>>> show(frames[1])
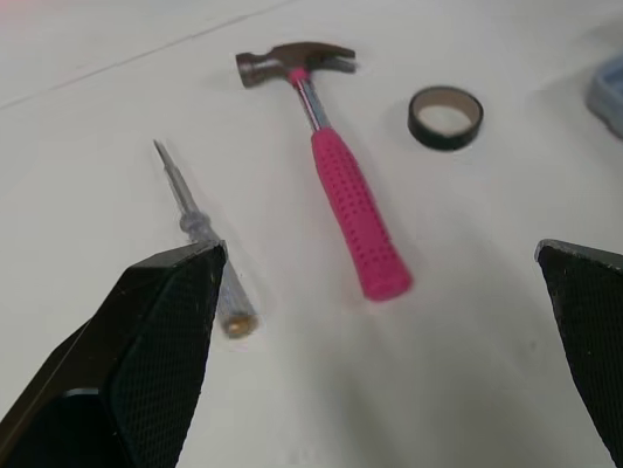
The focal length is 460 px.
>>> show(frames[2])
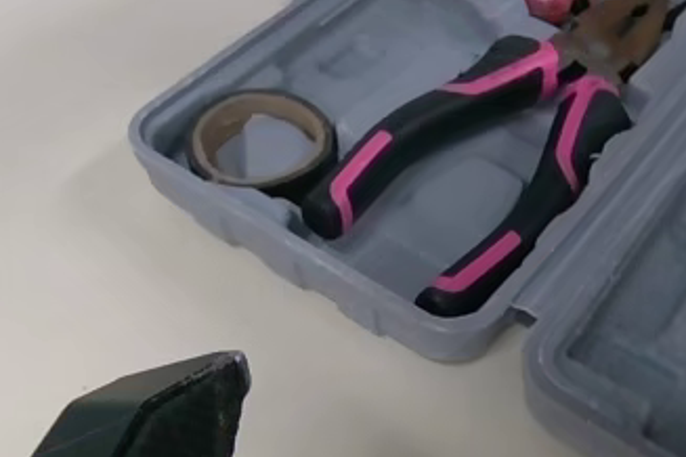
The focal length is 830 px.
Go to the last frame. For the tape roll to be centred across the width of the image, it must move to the right.
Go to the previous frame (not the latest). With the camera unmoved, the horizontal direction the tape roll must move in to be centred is left.
